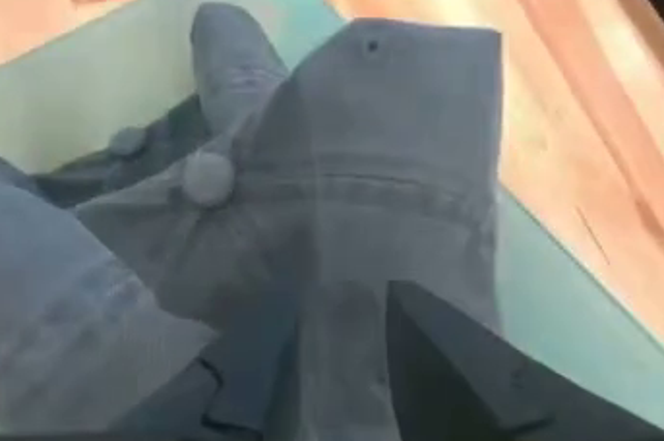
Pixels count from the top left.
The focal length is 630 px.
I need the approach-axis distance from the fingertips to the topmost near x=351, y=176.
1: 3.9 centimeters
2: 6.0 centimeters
2
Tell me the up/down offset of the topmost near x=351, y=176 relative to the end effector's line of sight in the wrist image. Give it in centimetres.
Up: 0.3 centimeters.
